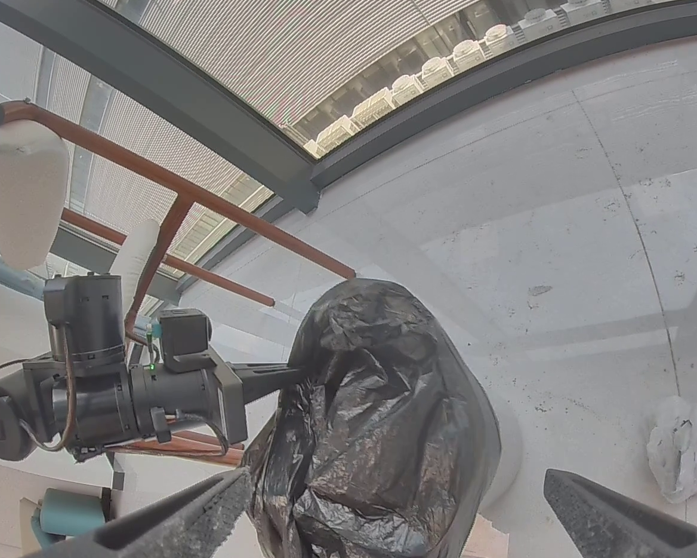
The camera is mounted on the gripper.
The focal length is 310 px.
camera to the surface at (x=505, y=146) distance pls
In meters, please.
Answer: 0.594 m.
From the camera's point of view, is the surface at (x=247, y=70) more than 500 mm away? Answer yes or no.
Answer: Yes.
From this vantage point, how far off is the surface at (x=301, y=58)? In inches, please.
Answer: 30.3 in.
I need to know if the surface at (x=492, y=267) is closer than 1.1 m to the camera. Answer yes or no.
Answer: Yes.
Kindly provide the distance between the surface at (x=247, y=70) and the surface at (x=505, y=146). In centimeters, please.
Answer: 73.1 cm.
